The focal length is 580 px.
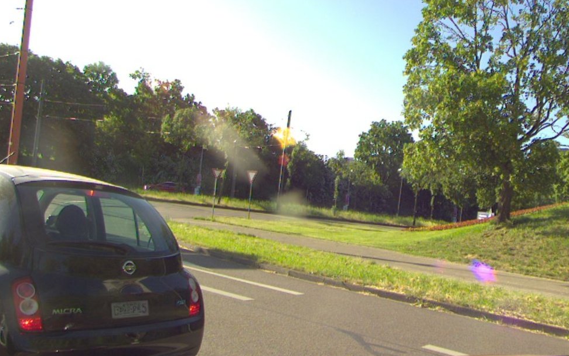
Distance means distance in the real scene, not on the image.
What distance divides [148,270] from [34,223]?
768 millimetres

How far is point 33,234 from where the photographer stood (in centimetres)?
379

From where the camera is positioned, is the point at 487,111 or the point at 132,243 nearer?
the point at 132,243

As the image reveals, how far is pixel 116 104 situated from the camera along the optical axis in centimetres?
7569

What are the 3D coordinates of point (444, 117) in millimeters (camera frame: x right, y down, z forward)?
(5546, -2033, 19664)

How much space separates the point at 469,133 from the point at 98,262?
18.5 meters

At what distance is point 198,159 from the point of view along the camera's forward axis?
260 ft

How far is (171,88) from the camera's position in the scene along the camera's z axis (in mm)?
81444

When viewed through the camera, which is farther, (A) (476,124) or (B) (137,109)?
(B) (137,109)

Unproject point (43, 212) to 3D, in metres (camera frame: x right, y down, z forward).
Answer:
(-1.53, 0.22, 3.94)

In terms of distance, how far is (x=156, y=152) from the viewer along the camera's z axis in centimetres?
7746

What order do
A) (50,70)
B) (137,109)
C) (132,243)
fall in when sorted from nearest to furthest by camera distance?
(132,243), (50,70), (137,109)

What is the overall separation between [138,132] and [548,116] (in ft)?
204

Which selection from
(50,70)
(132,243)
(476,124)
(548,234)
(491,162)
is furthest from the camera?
(50,70)

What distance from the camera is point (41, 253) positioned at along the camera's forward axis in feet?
12.0

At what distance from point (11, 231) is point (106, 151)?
7482cm

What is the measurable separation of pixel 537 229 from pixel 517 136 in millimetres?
3661

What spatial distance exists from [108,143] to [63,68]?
984cm

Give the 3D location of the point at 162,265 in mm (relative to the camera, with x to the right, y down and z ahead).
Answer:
(-866, 610, 4267)

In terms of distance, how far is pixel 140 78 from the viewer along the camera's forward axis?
78970mm

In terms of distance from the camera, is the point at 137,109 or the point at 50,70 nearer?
the point at 50,70

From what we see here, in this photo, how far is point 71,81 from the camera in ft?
228

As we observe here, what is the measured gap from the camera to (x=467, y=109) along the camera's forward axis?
19.1 meters
